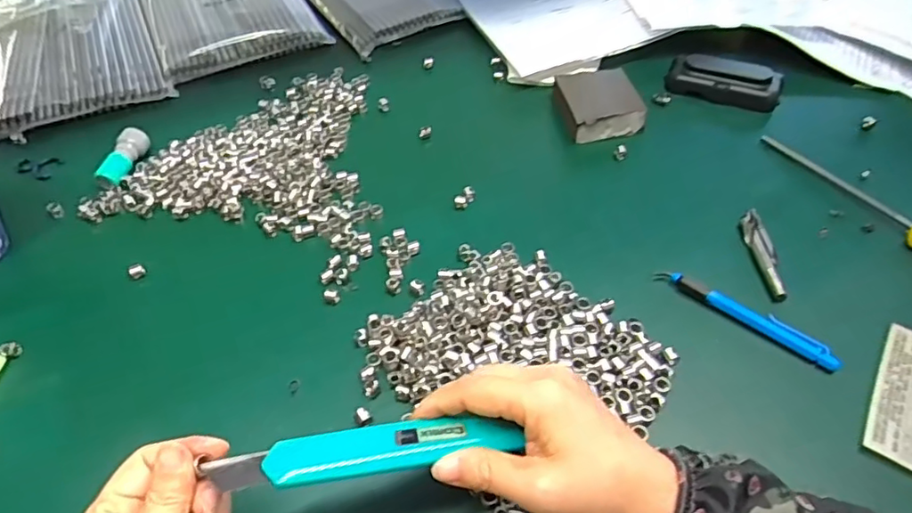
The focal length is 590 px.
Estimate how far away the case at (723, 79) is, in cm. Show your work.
Edge pixels: (668, 70), (781, 93)
Real size across the line of sight ≈ 11.2 cm
Apparent size = √((781 - 668)² + (93 - 70)²) = 115 px
Depth = focal length · real size / apparent size = 590 · 11.2 / 115 = 57.5 cm
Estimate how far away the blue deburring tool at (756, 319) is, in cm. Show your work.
Edge pixels: (665, 272), (841, 366)
Real size across the line of sight ≈ 13.7 cm
Apparent size = √((841 - 665)² + (366 - 272)²) = 200 px
Depth = focal length · real size / apparent size = 590 · 13.7 / 200 = 40.4 cm
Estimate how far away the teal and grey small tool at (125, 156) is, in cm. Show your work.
Edge pixels: (144, 131), (103, 185)
Real size across the line of sight ≈ 6.1 cm
Apparent size = √((144 - 103)² + (185 - 131)²) = 68 px
Depth = focal length · real size / apparent size = 590 · 6.1 / 68 = 52.9 cm
